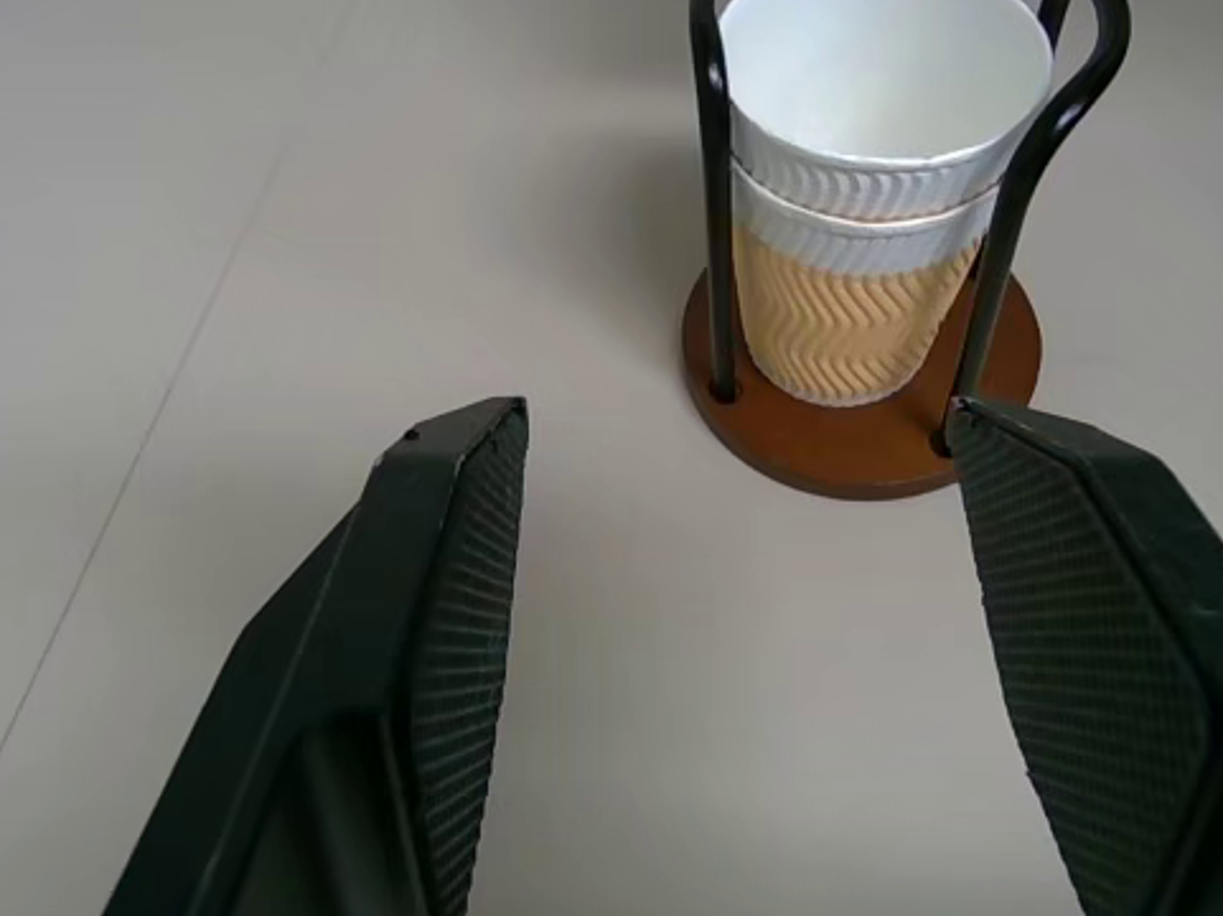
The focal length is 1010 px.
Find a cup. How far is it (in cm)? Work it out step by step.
Pixel: (845, 298)
Opposite edges: (735, 280), (952, 302)
Size in the image = sqrt((952 - 735)**2 + (302 - 280)**2) = 218 px
True size ~ 5.7 cm
Depth = focal length * true size / size in the image = 1010 * 5.7 / 218 = 26.4 cm
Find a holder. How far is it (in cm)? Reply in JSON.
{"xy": [873, 451], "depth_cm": 28.8}
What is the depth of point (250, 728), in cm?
6.0
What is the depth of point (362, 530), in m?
0.072
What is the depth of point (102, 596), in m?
0.304
